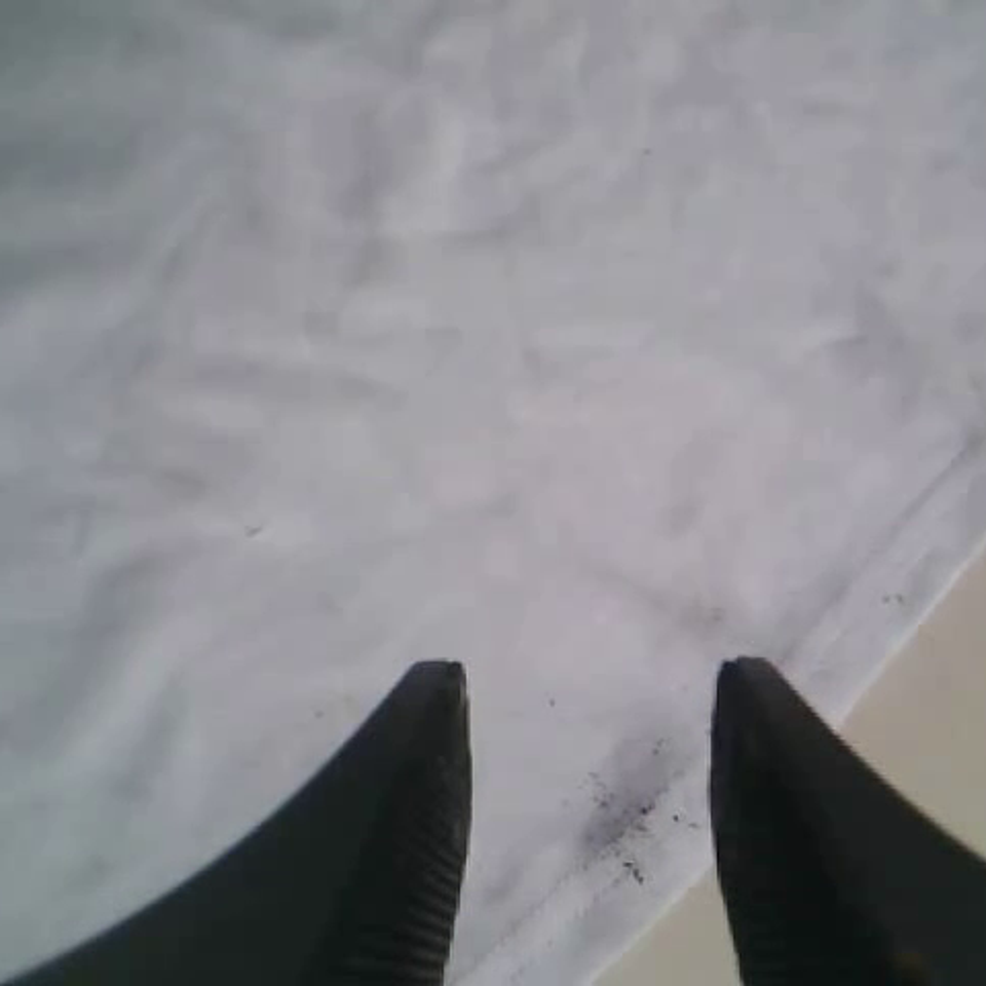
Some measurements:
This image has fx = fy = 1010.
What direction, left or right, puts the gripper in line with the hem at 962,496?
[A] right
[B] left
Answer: [A] right
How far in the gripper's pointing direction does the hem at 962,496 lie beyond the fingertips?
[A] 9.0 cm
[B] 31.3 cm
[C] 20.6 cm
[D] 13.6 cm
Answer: [D] 13.6 cm
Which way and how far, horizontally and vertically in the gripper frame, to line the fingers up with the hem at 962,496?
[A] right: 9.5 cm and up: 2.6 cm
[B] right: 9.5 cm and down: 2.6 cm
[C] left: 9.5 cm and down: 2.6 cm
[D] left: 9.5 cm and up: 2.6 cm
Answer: [B] right: 9.5 cm and down: 2.6 cm
